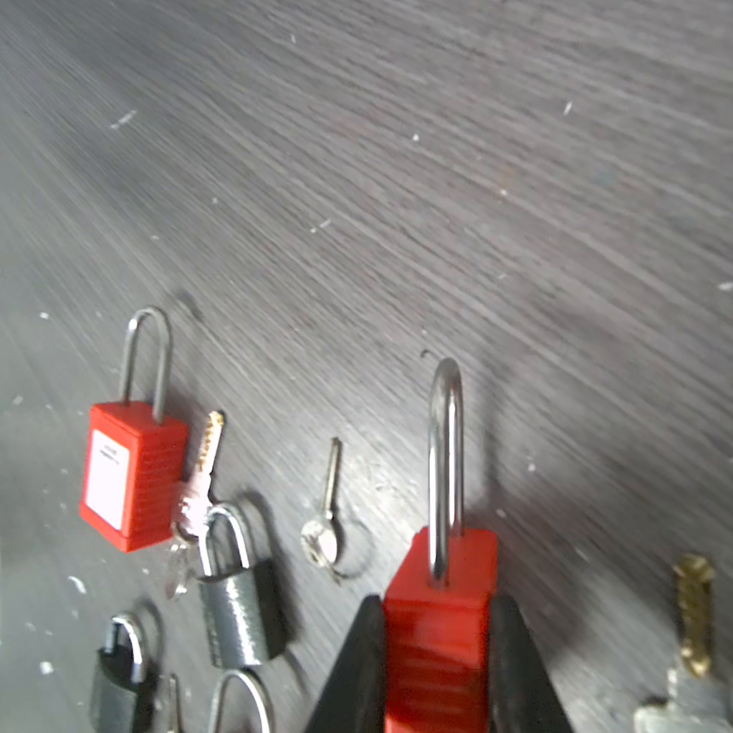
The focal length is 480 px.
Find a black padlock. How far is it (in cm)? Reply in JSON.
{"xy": [121, 693], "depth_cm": 19.8}
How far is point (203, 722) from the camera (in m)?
0.188
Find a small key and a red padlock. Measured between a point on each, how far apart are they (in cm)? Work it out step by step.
Small key: pixel (685, 731), depth ≈ 10.3 cm
Red padlock: pixel (135, 451), depth ≈ 17.9 cm
Difference in the image plane ≈ 16.9 cm
Depth difference = 17.9 - 10.3 = 7.6 cm
Straight-line distance = sqrt(difference in the image plane^2 + depth difference^2) = sqrt(16.9^2 + 7.6^2) = 18.5 cm
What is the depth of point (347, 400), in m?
0.152
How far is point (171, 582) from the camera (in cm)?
19.9
